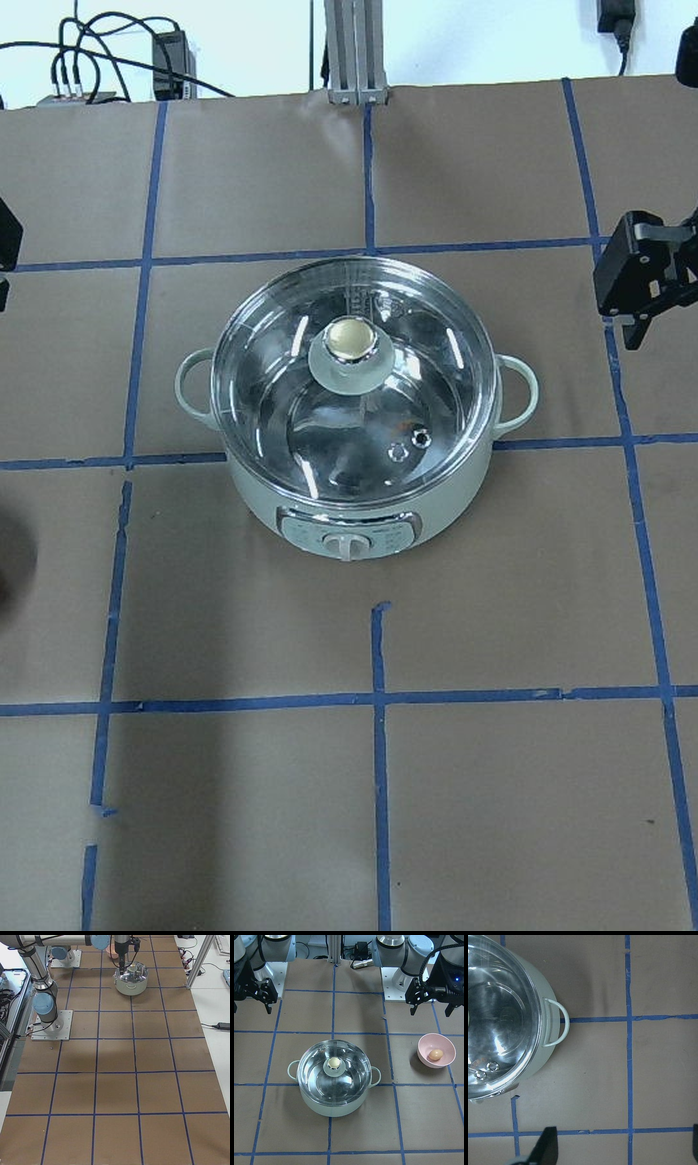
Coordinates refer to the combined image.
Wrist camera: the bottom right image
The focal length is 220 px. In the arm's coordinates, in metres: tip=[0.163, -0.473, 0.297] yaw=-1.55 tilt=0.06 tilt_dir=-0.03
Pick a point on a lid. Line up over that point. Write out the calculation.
Lid: pixel (496, 1016)
Spot straight below the gripper: (612, 1070)
Gap right in the picture ≈ -0.215 m
Gap up in the picture ≈ 0.110 m
Picture right, in the arm's axes = (cos(yaw), sin(yaw)) = (cos(-1.55), sin(-1.55)) = (0.021, -1.000)
Picture up, in the arm's axes = (-sin(yaw), cos(yaw)) = (1.000, 0.021)
Move = gap right * picture right + gap up * picture up = -0.215 * (0.021, -1.000) + 0.110 * (1.000, 0.021) = (0.105, 0.217) m
Target = tip + move = (0.163, -0.473) + (0.105, 0.217) = (0.268, -0.256) m
Length of the move = sqrt(0.105^2 + 0.217^2) = 0.241 m
Already lined up (within 0.02 m)? 0.241 >= 0.02, so no
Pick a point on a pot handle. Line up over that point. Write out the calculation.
Pot handle: pixel (567, 1023)
Spot straight below the gripper: (612, 1070)
Gap right in the picture ≈ -0.070 m
Gap up in the picture ≈ 0.089 m
Picture right, in the arm's axes = (cos(yaw), sin(yaw)) = (cos(-1.55), sin(-1.55)) = (0.021, -1.000)
Picture up, in the arm's axes = (-sin(yaw), cos(yaw)) = (1.000, 0.021)
Move = gap right * picture right + gap up * picture up = -0.070 * (0.021, -1.000) + 0.089 * (1.000, 0.021) = (0.088, 0.072) m
Target = tip + move = (0.163, -0.473) + (0.088, 0.072) = (0.251, -0.401) m
Length of the move = sqrt(0.088^2 + 0.072^2) = 0.114 m
Already lined up (within 0.02 m)? 0.114 >= 0.02, so no
